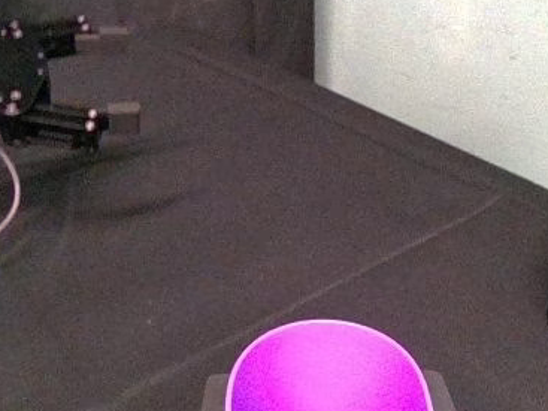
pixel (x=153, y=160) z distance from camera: 49.3 cm
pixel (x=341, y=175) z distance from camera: 46.6 cm
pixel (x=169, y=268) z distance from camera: 36.6 cm
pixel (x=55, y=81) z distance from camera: 66.8 cm
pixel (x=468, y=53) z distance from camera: 79.9 cm
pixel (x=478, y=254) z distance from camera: 37.1 cm
